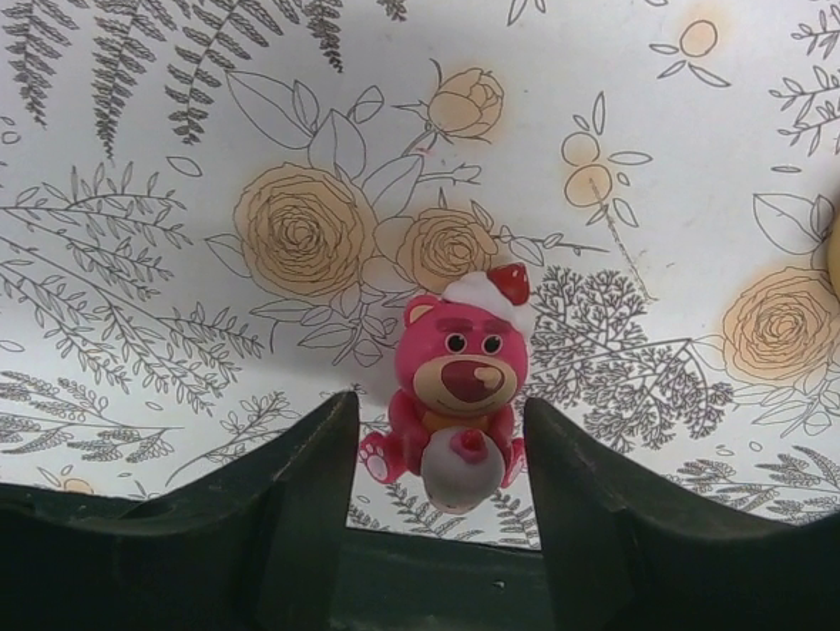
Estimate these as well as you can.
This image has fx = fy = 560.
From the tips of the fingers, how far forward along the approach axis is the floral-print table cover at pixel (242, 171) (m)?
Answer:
0.049
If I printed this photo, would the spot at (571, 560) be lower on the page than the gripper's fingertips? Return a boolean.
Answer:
true
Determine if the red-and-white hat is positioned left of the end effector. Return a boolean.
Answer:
false
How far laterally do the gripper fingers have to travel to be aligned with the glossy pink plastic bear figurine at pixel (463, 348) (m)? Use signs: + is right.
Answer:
+0.006
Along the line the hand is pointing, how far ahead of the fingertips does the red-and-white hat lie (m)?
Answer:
0.020
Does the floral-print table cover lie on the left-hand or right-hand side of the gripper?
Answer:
left
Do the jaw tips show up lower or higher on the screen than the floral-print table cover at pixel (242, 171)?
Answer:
lower
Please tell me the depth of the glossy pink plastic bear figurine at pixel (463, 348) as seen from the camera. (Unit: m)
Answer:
0.134
